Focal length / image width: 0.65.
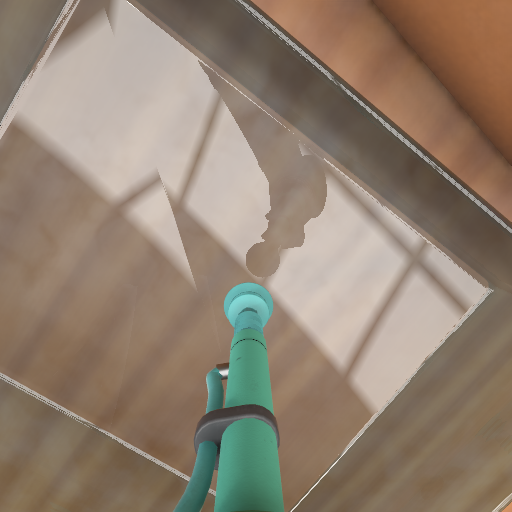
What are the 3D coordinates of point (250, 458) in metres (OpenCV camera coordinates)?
(-0.001, 0.055, 0.093)

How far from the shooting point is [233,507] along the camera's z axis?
8.0cm

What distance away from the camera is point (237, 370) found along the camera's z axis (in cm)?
13.8

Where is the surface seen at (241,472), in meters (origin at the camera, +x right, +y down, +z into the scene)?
(-0.004, 0.056, 0.089)

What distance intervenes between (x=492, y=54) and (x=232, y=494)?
0.821 feet

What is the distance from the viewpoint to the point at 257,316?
199 mm

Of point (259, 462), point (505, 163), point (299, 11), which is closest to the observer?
point (259, 462)

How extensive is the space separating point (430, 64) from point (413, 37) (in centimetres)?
2.3

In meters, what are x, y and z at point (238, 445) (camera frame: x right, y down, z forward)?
(-0.005, 0.054, 0.099)

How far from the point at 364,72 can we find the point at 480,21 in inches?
3.11

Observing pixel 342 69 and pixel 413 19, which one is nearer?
pixel 413 19

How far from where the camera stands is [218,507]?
0.08 meters

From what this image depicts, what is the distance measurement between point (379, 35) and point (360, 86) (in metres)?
0.04

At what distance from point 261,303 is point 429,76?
0.21 m

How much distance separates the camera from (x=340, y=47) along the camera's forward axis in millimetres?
248

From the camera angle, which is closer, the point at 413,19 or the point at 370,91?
the point at 413,19

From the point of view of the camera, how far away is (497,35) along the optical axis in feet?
0.60

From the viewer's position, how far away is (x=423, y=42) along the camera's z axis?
0.23 meters

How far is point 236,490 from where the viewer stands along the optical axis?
0.09m

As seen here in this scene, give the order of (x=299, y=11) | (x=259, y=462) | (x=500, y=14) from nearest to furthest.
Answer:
(x=259, y=462), (x=500, y=14), (x=299, y=11)

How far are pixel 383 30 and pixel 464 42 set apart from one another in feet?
0.21

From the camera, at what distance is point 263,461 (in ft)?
0.31
